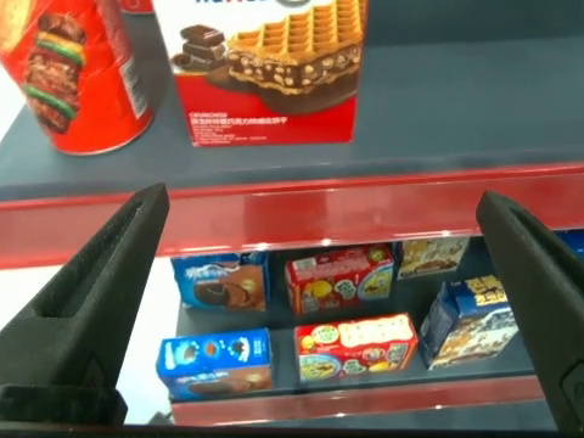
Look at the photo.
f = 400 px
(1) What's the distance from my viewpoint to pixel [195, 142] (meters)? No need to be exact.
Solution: 0.23 meters.
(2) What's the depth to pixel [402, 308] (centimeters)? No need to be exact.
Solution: 60 centimeters.
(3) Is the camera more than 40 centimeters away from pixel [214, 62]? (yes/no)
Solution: No.
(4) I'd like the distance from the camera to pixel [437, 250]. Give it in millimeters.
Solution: 595 millimeters.
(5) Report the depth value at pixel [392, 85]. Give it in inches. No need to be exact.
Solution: 11 inches.
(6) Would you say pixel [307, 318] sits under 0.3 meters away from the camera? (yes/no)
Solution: No.
